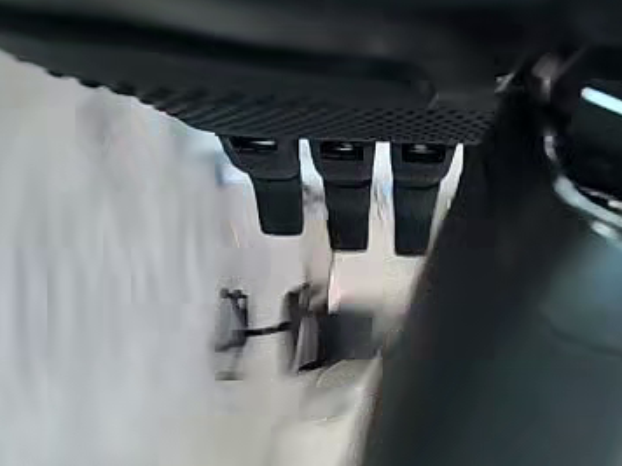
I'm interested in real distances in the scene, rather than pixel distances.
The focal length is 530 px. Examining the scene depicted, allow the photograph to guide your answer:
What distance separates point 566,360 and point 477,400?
13mm

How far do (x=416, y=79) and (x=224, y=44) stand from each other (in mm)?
23

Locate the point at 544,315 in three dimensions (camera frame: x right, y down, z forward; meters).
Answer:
(0.027, 0.010, 0.057)

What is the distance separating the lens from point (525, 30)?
0.176 feet

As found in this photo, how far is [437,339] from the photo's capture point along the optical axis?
71 mm

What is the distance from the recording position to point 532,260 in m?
0.06

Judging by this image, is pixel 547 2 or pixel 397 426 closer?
pixel 547 2

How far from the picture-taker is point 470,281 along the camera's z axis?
0.219ft

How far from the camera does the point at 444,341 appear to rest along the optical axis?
0.229 ft

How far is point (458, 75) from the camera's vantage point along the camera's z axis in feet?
0.21

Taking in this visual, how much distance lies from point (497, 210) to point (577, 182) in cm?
1.0

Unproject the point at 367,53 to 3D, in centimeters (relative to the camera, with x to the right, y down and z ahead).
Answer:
(0.7, -2.1, 6.1)

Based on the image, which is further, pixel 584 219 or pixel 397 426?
pixel 397 426

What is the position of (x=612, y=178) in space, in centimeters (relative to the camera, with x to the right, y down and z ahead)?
(3.6, -0.7, 5.8)

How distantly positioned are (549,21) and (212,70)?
4.0 centimetres

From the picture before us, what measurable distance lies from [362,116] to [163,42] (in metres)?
0.03

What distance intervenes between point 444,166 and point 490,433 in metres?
0.10

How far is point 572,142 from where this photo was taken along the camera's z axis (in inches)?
2.24

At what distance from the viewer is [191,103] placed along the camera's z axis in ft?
0.26

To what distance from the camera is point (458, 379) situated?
68 millimetres
